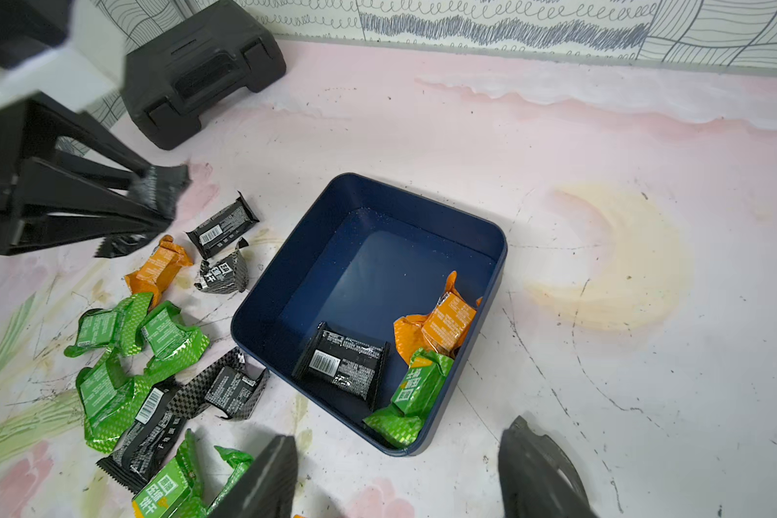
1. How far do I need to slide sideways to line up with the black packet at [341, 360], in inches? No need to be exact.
Roughly 2 inches left.
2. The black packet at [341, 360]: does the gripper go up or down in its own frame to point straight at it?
Go down.
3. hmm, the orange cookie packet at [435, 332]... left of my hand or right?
right
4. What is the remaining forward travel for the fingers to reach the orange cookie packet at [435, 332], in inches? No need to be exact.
Roughly 7 inches.
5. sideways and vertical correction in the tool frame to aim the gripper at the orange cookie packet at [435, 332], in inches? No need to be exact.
You'd move 1 inch right and 3 inches down.
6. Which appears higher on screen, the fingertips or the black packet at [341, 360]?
The black packet at [341, 360] is higher in the frame.
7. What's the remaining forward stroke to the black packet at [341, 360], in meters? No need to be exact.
About 0.16 meters, forward only.
